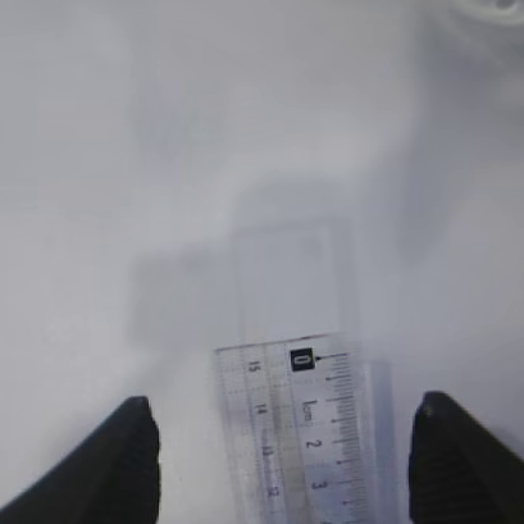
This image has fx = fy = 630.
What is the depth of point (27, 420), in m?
0.16
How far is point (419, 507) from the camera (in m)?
0.11
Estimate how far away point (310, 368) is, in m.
0.14
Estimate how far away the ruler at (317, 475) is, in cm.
14.5
